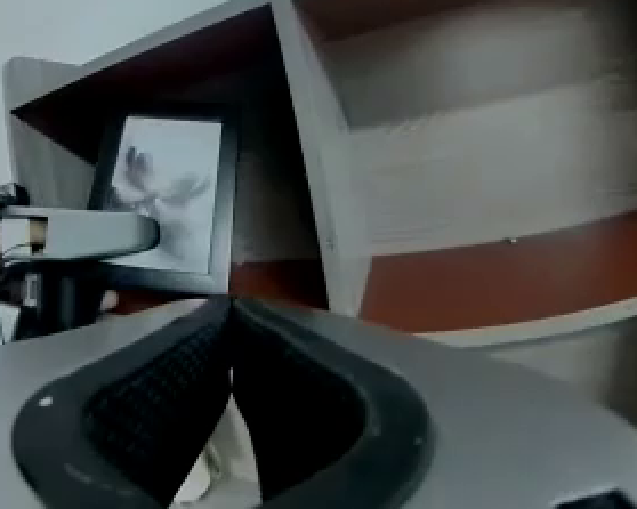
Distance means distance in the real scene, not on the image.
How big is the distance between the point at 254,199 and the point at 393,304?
17.4cm

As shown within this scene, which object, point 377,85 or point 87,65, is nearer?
point 87,65

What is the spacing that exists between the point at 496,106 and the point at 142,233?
0.957 feet

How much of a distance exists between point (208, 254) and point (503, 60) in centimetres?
28.0

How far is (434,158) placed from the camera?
0.292 metres

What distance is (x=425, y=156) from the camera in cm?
29.3

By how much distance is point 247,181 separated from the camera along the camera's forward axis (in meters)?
0.338

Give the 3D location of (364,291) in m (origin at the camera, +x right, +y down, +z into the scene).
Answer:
(0.033, 0.027, 0.270)

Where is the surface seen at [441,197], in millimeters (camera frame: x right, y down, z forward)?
(107, -45, 303)

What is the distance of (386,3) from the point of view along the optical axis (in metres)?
0.200

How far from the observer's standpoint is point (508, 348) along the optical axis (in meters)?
0.338

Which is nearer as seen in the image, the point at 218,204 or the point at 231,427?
the point at 218,204

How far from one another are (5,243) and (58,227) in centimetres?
3.7

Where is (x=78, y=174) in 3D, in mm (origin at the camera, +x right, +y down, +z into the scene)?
(-275, -76, 332)

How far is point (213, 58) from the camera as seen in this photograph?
0.781 feet

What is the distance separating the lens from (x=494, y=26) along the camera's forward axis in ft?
0.790

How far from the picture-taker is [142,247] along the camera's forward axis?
0.685 feet

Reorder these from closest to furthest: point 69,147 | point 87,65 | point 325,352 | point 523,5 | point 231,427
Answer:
1. point 325,352
2. point 87,65
3. point 523,5
4. point 69,147
5. point 231,427

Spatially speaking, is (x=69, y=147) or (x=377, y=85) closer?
(x=377, y=85)

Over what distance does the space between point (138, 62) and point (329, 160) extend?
0.166m

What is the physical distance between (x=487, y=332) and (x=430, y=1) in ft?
0.734

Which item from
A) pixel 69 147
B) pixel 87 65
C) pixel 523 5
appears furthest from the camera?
pixel 69 147

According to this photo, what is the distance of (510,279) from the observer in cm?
24.1
